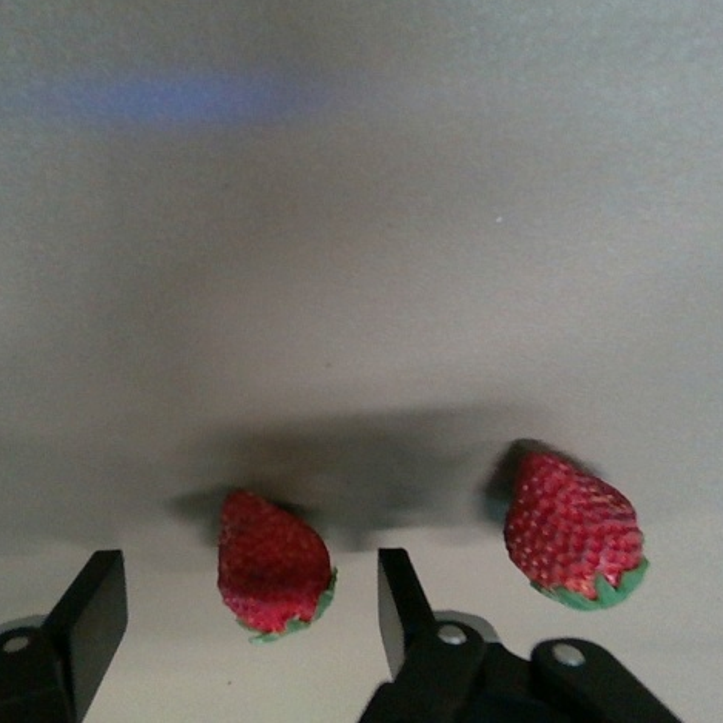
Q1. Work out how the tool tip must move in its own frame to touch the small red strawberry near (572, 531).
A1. Right: 75mm, up: 23mm, back: 26mm.

